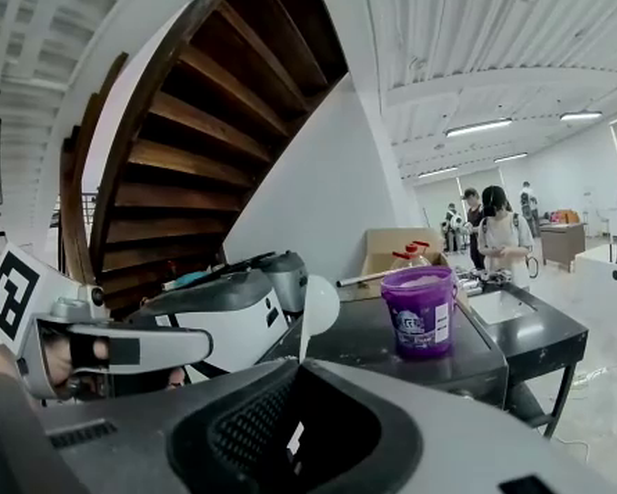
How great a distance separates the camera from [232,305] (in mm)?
725

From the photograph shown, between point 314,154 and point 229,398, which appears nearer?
point 229,398

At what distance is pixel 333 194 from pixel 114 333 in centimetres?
179.7

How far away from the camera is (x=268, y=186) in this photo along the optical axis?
6.313 ft

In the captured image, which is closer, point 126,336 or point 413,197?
point 126,336

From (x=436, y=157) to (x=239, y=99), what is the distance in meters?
4.506

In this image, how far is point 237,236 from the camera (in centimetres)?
208.7

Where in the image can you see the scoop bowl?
(320, 297)

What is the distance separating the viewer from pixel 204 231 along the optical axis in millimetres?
1801

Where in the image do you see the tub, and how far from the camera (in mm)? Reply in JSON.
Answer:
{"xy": [418, 310], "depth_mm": 385}

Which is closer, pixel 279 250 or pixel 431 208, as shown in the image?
pixel 279 250

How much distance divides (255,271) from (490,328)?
3.849ft

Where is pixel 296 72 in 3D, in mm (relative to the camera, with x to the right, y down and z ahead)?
(-83, -1307, 1332)

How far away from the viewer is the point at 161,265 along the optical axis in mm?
1718

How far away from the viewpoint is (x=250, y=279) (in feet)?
2.803

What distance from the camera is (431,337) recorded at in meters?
0.385

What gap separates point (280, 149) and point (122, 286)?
1.825 m

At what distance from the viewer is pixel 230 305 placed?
72.3 centimetres

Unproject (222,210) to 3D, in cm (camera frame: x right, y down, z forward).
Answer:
(-76.9, -33.6, 179.3)
